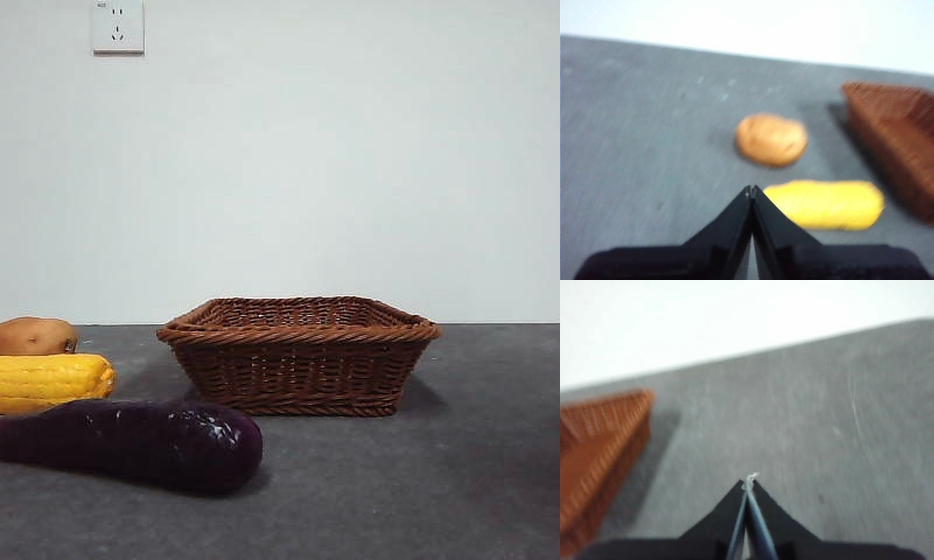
In this image, how far are the gripper's fingertips from the basket at (587, 462)? Reply in plain English.
The gap is 387 millimeters.
